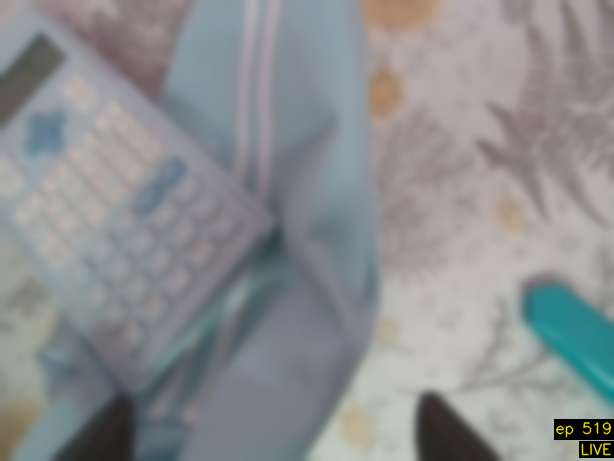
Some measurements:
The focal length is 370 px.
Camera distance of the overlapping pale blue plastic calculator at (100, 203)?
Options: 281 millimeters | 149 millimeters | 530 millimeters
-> 149 millimeters
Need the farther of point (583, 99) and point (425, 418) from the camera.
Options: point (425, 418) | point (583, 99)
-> point (583, 99)
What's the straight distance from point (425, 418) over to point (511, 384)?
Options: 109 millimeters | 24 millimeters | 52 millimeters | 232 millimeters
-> 109 millimeters
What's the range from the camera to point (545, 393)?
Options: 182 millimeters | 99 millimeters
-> 182 millimeters
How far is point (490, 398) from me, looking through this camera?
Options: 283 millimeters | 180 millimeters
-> 180 millimeters
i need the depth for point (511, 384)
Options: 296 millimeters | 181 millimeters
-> 181 millimeters
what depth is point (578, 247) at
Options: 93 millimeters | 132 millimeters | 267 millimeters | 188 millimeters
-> 188 millimeters
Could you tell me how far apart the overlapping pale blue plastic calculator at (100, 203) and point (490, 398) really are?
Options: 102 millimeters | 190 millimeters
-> 190 millimeters
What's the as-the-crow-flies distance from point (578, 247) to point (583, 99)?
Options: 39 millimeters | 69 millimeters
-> 69 millimeters
